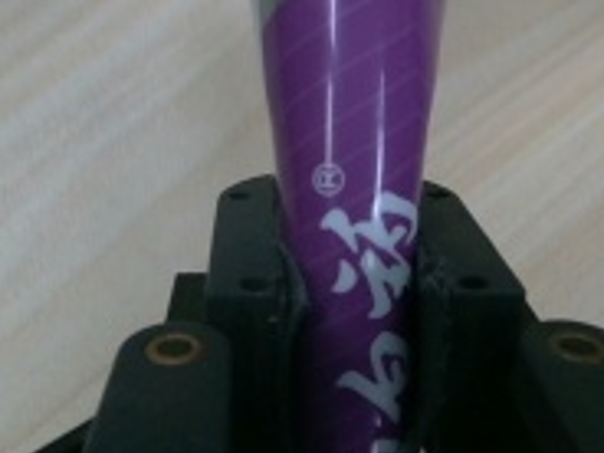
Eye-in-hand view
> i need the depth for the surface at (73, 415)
152 millimeters
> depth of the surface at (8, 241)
154 millimeters
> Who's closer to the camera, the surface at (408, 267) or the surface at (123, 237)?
the surface at (408, 267)
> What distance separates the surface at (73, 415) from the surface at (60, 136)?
61 millimeters
